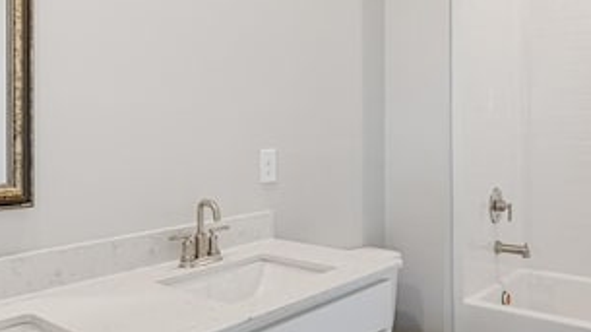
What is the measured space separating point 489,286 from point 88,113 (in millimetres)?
1986

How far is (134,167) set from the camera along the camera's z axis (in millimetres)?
1650

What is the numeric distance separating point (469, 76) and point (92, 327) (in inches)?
74.9

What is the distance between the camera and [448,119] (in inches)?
96.8

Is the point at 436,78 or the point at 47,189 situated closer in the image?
the point at 47,189

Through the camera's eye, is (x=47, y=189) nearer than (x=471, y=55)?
Yes

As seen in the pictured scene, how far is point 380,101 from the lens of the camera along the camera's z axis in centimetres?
261

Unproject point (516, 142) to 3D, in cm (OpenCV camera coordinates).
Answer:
(113, -12, 304)

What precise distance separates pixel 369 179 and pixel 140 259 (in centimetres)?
116

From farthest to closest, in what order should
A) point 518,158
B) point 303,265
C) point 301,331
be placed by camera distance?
point 518,158 > point 303,265 > point 301,331

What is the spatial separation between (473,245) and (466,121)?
545 mm

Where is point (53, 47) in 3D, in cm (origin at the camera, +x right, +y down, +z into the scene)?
(-59, -29, 145)

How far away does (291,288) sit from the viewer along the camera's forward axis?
1491 millimetres

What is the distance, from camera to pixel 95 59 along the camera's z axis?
154cm

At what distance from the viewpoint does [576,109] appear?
2943 mm

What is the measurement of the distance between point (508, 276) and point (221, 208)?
1662 millimetres

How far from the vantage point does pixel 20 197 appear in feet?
4.60

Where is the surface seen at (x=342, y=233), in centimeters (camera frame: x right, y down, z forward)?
(19, 27, 240)

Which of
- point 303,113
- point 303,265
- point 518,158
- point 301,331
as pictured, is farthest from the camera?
point 518,158

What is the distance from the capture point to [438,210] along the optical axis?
2482 mm

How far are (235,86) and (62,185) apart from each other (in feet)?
2.14

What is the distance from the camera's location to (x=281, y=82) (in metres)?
2.11

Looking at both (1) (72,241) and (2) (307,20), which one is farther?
(2) (307,20)
